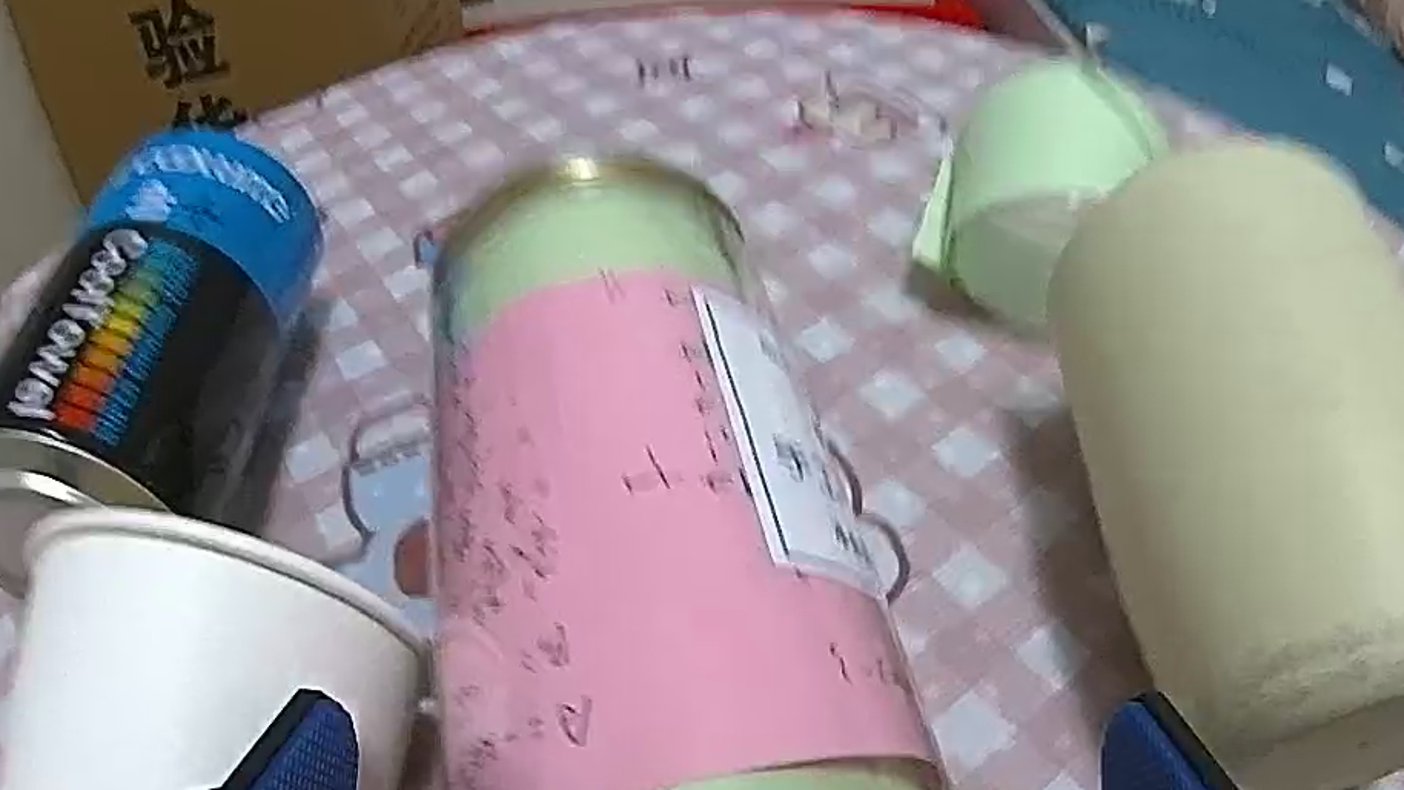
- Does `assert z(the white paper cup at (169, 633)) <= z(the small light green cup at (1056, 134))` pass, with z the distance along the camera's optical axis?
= yes
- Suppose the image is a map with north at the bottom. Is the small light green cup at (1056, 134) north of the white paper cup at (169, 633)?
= no
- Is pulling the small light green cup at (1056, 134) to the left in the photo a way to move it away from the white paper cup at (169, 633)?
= no
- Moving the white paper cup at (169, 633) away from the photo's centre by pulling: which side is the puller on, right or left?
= left
